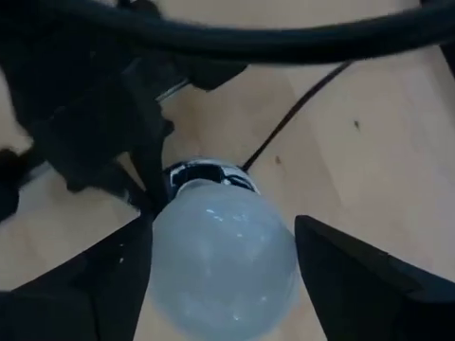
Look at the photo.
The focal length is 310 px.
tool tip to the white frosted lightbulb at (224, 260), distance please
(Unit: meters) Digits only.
0.015
